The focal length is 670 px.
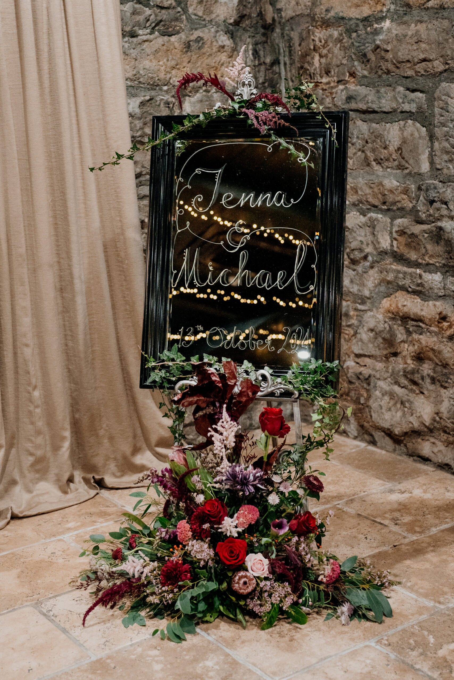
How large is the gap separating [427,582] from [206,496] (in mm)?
705

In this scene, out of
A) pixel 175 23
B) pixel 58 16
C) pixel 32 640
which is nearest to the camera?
pixel 32 640

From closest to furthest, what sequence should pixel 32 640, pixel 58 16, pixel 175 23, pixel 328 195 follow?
1. pixel 32 640
2. pixel 328 195
3. pixel 58 16
4. pixel 175 23

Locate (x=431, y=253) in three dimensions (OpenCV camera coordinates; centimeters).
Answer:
(85, -36, 280)

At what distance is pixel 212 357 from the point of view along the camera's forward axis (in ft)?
6.73

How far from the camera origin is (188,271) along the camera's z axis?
84.2 inches

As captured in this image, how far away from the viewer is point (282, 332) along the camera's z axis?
6.82ft

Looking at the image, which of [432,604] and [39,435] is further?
[39,435]

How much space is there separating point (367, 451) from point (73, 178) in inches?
68.2

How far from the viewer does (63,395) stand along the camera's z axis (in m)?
2.62

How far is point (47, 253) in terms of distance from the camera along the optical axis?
2.55m

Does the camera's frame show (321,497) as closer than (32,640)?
No

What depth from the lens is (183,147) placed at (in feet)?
6.98

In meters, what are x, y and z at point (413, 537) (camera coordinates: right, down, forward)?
(0.63, 0.66, 2.27)

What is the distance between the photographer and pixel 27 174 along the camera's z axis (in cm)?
250

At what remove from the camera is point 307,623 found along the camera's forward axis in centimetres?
179

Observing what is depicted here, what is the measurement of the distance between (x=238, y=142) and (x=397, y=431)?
154cm

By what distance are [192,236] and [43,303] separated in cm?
74

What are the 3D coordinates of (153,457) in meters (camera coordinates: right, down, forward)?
(-0.31, 0.49, 2.84)

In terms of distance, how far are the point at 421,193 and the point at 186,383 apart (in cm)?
141

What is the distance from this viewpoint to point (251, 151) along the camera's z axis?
2.11m

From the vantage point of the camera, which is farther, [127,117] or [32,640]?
[127,117]

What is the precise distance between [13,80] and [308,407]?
1.99 metres
